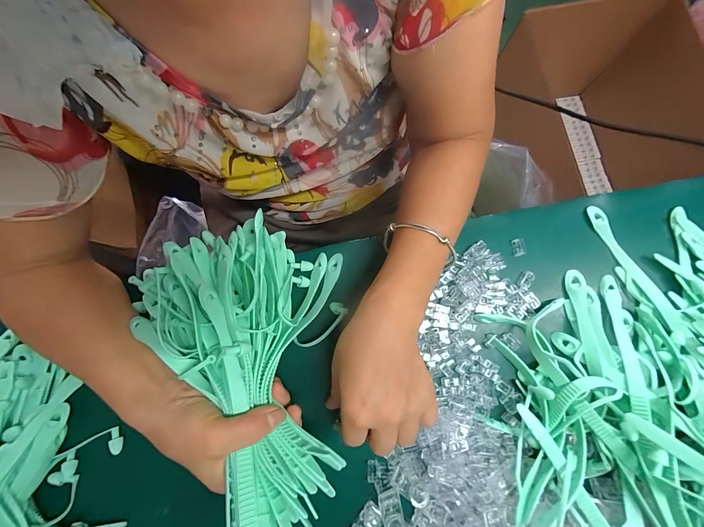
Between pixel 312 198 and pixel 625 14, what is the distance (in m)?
1.031

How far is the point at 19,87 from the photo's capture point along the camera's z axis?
0.163 m

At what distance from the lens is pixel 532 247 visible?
0.318 m

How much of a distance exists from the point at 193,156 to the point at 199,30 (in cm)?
10.6

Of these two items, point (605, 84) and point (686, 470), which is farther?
point (605, 84)

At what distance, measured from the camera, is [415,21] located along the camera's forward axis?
0.191 meters

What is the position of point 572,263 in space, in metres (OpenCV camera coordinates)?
(0.232, 0.000, 0.314)

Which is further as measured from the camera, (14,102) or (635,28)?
(635,28)

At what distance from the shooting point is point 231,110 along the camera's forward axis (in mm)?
233

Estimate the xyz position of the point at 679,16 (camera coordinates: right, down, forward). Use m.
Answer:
(0.725, -0.547, 0.660)

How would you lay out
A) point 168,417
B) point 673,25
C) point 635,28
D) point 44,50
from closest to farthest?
point 44,50 → point 168,417 → point 673,25 → point 635,28

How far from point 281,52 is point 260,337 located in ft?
0.716

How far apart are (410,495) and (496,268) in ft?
0.754

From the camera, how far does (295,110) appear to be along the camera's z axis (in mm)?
239

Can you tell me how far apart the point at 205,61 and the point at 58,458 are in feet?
1.230

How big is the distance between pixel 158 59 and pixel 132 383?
23.9 cm

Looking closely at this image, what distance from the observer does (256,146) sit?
0.879 feet

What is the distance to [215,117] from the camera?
9.35 inches

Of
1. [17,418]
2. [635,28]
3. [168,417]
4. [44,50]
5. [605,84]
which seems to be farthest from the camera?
[605,84]

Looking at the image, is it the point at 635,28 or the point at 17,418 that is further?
the point at 635,28

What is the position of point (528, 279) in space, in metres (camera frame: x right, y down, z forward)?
(0.182, 0.017, 0.308)

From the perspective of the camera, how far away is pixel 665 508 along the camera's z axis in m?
0.245

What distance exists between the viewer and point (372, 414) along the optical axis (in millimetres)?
215
